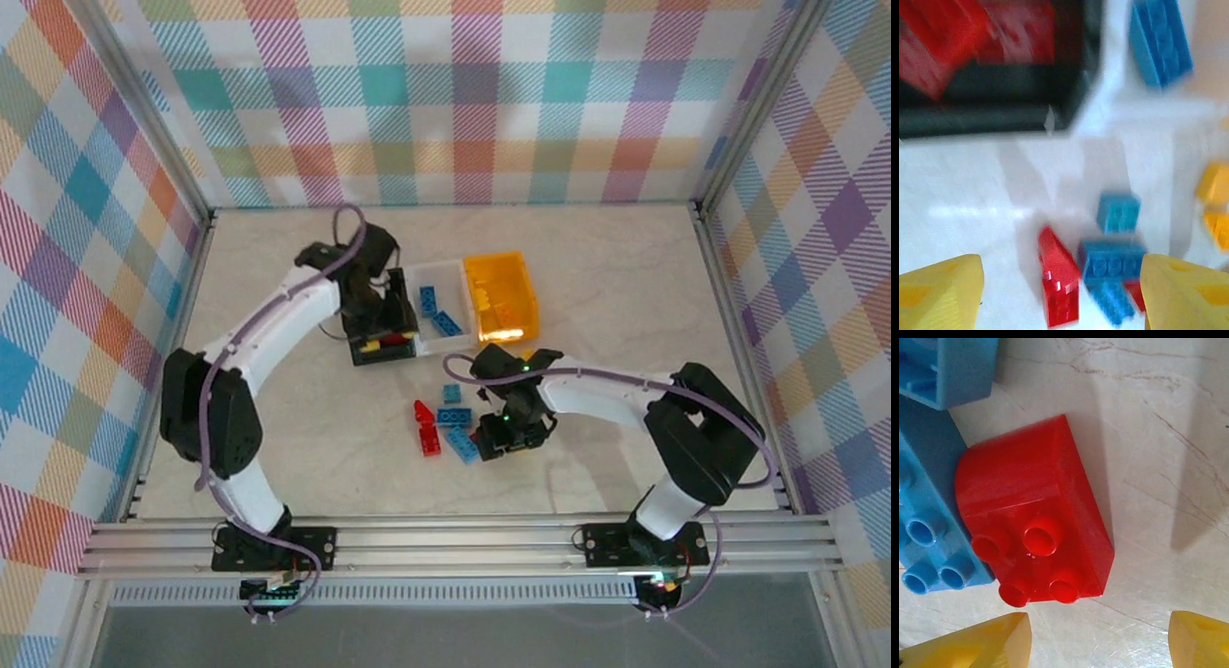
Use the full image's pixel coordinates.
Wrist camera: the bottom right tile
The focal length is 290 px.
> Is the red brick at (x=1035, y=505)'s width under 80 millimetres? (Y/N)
Y
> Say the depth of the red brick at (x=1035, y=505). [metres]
about 0.072 metres
